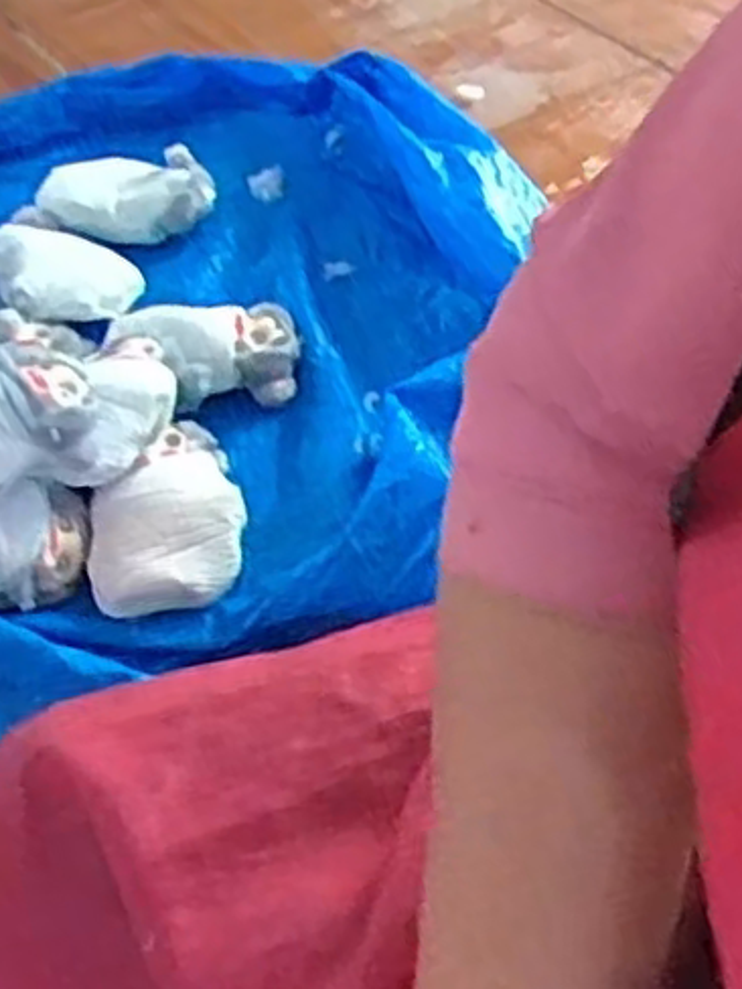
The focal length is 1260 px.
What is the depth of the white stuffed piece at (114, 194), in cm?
127.7
